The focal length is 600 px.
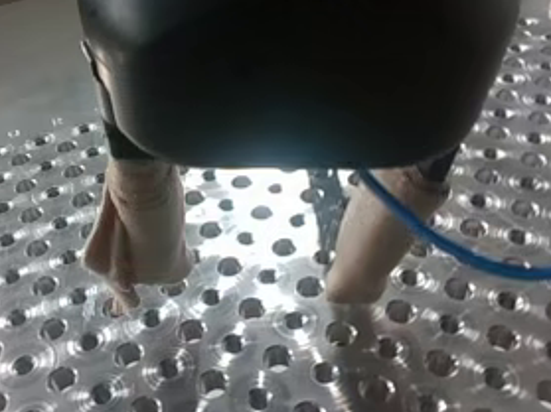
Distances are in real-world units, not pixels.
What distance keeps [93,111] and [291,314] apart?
0.154 metres

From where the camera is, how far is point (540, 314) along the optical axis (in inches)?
7.03

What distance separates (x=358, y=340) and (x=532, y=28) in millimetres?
208

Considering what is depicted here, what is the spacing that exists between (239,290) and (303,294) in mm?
20

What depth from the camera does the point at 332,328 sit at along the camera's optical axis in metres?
0.180

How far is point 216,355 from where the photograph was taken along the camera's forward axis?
174mm

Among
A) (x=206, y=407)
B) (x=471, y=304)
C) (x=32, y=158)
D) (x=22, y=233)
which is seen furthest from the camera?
(x=32, y=158)

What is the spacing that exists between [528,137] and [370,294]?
0.119 m

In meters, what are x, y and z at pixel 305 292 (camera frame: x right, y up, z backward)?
(0.009, -0.027, -0.190)

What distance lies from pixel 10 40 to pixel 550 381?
217.4 cm

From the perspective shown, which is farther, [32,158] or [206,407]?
[32,158]

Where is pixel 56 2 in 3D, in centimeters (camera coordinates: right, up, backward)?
(-82.1, 76.2, -223.0)

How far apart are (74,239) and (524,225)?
157mm

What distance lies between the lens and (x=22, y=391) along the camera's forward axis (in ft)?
0.552

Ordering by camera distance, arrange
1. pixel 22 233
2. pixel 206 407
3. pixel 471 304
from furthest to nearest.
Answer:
pixel 22 233
pixel 471 304
pixel 206 407

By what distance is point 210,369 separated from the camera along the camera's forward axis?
170mm

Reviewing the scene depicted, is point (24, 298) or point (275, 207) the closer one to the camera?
point (24, 298)

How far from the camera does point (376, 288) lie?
0.160 m

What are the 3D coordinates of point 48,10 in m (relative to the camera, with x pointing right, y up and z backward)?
(-0.829, 0.714, -2.171)

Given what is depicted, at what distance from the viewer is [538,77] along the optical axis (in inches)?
10.76

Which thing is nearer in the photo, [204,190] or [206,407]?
[206,407]

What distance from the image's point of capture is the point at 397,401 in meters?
0.160

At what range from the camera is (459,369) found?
0.546ft
